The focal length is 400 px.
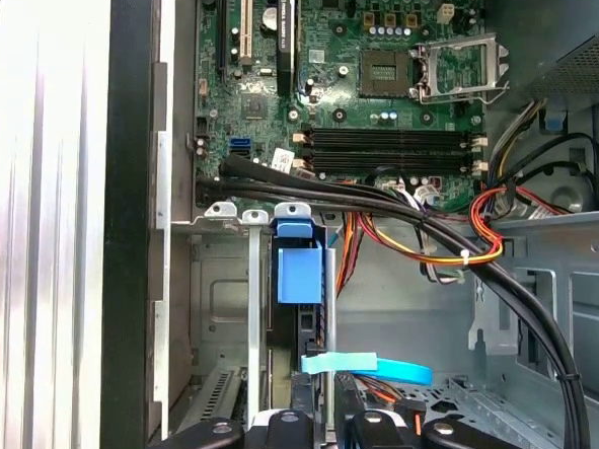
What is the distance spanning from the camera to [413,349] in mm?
349

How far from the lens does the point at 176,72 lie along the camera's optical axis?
285 mm

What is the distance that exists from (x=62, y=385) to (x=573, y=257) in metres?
0.40

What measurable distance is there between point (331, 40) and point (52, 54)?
24.4cm

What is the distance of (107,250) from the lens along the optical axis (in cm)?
17.1

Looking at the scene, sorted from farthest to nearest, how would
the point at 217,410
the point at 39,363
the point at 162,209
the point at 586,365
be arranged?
the point at 39,363 → the point at 586,365 → the point at 217,410 → the point at 162,209

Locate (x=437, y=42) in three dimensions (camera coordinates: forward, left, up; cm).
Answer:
(33.6, -11.5, 15.2)

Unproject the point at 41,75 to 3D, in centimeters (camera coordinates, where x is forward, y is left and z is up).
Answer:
(34.7, 22.5, 12.9)

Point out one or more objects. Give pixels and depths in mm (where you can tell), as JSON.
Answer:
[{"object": "disk", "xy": [299, 279], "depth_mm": 191}, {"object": "blue cable", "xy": [370, 366]}]

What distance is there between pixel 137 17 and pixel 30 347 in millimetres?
296

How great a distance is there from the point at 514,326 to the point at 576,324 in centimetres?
4.7

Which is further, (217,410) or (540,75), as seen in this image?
(540,75)

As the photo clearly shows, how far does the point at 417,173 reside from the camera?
0.34 m

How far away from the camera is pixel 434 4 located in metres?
0.35

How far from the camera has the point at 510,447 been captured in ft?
0.32

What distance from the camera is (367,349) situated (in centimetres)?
34.7

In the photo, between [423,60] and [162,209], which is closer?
[162,209]

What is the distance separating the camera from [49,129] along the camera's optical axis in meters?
0.34
